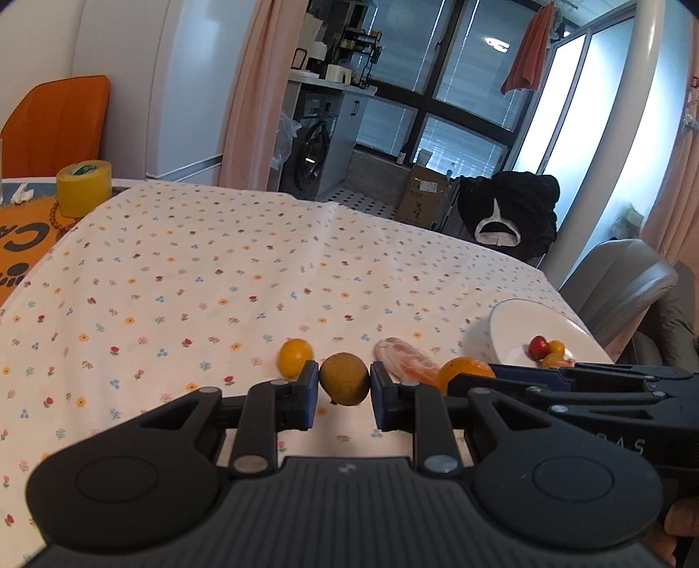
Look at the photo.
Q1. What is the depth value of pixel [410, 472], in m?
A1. 0.057

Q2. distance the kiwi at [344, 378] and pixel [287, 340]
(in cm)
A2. 11.1

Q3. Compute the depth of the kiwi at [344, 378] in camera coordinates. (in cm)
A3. 13.8

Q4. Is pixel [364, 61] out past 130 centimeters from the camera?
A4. Yes.

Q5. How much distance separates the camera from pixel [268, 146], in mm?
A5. 1142

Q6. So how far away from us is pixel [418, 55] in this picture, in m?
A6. 2.132

